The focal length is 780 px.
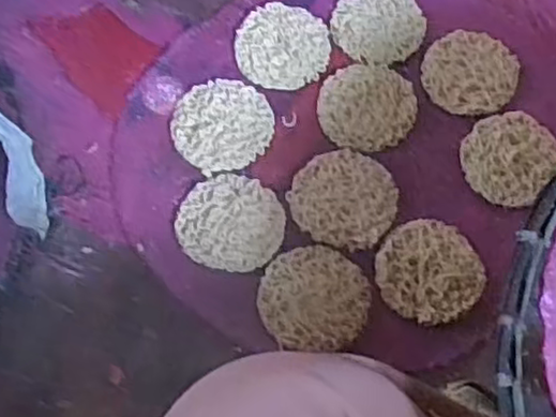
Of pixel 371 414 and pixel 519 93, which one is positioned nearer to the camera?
pixel 371 414

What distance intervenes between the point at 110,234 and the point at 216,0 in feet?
0.69

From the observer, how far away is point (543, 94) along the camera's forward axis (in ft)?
1.99

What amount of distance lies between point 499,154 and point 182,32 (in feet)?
0.87

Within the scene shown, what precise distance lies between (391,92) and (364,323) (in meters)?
0.18

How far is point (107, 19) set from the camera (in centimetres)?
62.8

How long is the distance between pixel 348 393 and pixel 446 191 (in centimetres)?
26.8

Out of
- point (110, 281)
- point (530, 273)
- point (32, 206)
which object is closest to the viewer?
point (530, 273)

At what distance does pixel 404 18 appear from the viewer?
2.052 ft

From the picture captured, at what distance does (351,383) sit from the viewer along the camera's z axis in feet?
1.15

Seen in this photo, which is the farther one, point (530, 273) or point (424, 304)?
point (424, 304)

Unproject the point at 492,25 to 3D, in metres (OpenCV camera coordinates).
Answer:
(0.176, -0.151, 0.634)

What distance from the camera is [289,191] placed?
57.1cm

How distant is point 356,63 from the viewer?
607mm

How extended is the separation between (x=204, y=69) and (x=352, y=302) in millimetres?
218

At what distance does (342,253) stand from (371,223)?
0.101 ft

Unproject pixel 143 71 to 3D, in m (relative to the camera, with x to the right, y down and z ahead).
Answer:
(-0.105, -0.107, 0.608)

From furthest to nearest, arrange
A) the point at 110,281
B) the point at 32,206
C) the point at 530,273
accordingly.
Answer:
1. the point at 110,281
2. the point at 32,206
3. the point at 530,273

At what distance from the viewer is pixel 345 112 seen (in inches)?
23.35

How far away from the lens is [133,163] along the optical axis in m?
0.58

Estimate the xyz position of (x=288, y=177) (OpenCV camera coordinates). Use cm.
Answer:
(0.8, -2.3, 57.6)

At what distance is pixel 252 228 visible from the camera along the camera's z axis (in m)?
0.56

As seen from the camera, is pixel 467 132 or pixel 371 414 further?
pixel 467 132
